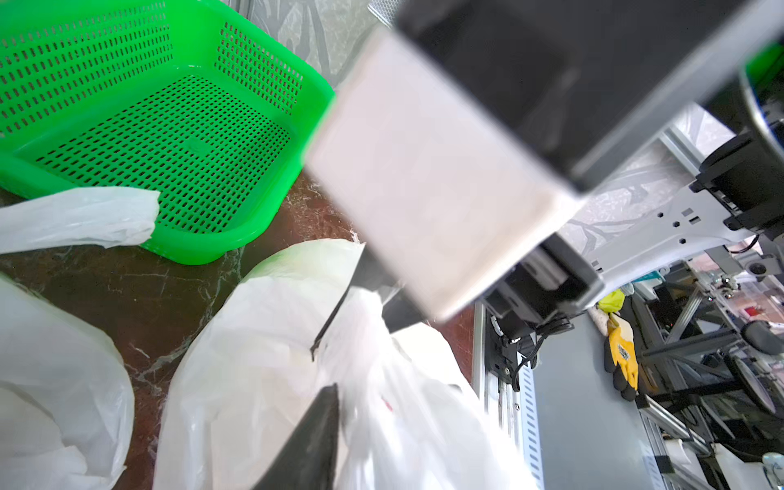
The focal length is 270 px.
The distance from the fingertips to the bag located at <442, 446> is 0.031 m.
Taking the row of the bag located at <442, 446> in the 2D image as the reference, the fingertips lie above it.
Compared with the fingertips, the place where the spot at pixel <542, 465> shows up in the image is lower.
